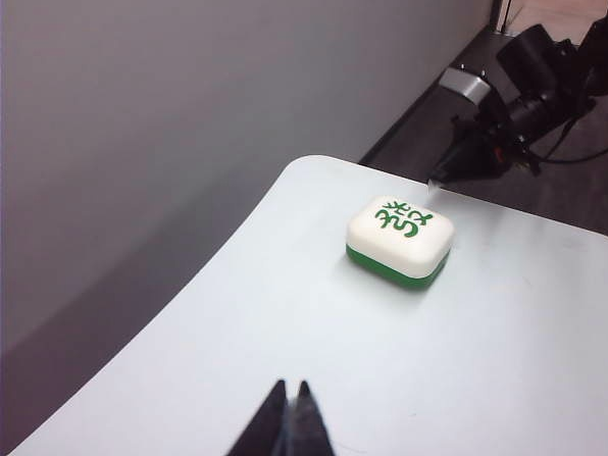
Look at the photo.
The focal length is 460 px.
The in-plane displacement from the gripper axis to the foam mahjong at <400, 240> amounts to 2.9 in to the right and 6.8 in down.
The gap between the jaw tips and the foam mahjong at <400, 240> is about 15.1 in.
